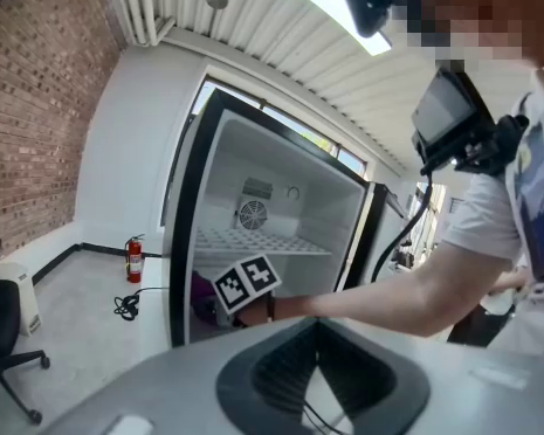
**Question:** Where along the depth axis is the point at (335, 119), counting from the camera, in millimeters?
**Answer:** 2553 mm.

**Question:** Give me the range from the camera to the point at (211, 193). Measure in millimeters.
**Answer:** 391 mm.

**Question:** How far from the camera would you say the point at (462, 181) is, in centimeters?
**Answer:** 223.0 cm.

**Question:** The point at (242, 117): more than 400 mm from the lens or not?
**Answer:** Nope.

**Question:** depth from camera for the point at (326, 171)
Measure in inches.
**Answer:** 12.5 in.

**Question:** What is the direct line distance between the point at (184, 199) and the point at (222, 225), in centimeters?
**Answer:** 21.9 cm.

